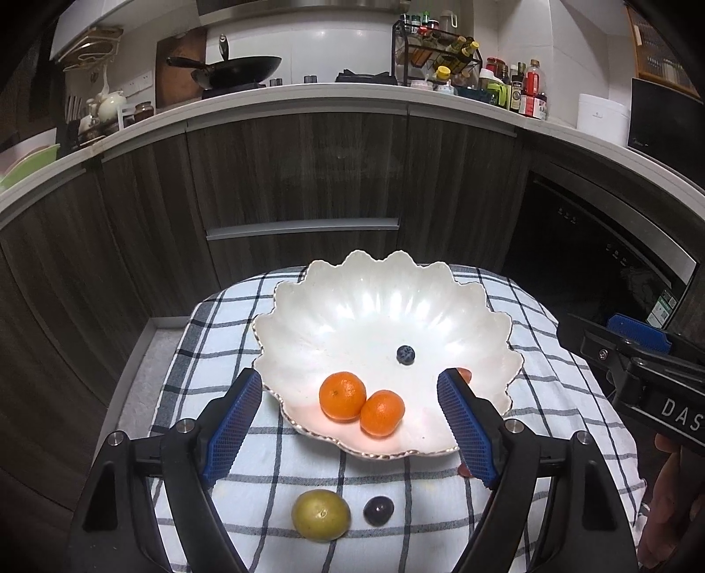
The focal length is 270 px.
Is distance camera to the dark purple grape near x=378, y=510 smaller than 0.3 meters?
Yes.
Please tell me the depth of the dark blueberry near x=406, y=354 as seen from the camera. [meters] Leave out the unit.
0.300
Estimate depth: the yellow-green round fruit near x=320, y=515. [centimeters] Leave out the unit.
15.1
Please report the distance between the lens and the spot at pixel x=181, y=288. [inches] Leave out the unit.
32.9
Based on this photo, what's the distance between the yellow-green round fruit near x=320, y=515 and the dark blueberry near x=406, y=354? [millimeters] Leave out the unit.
196
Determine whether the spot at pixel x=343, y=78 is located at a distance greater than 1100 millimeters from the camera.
No.
